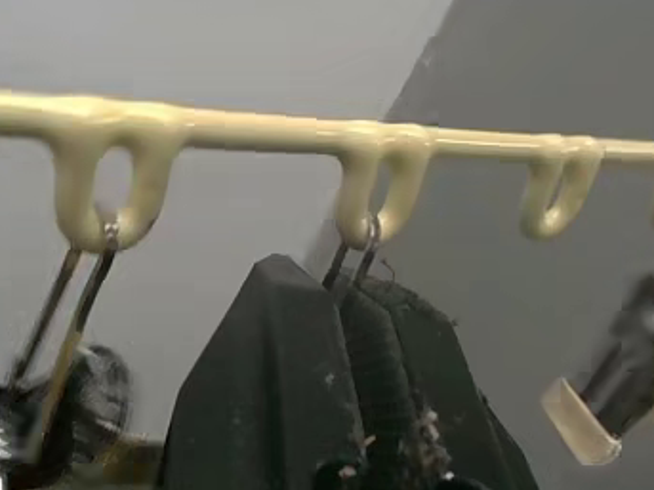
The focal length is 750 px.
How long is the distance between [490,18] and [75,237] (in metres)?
0.903

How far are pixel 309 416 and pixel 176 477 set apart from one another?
0.043ft

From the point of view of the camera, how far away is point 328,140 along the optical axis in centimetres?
10.1

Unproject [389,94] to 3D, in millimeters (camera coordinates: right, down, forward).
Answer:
(79, -199, 1010)

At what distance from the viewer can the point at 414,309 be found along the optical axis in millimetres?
87

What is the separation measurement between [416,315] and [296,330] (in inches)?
0.62

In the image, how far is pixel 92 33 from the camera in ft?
2.551

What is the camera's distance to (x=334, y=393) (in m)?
0.070

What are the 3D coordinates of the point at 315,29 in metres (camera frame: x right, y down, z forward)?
(-0.016, -0.258, 0.907)

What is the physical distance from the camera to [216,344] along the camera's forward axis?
82mm

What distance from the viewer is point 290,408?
0.066 meters

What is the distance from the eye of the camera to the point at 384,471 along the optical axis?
6.9 centimetres

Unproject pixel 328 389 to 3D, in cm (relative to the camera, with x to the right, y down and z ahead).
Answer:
(0.0, 1.3, 7.0)

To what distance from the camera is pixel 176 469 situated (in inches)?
2.63

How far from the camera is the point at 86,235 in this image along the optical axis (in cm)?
9.3
